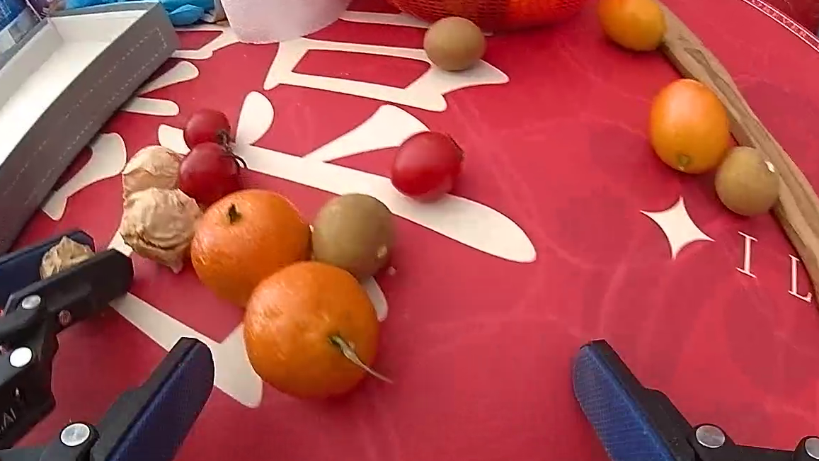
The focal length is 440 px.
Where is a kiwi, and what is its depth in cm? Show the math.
Position in the image: (352, 235)
Endpoints: (315, 216), (392, 249)
Size in pixels = sqrt((392 - 315)^2 + (249 - 216)^2) = 84 px
True size ≈ 2.4 cm
Depth = focal length * true size / size in pixels = 440 * 2.4 / 84 = 12.6 cm
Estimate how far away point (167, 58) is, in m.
0.231
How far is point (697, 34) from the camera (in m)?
0.200
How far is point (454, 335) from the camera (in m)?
0.122
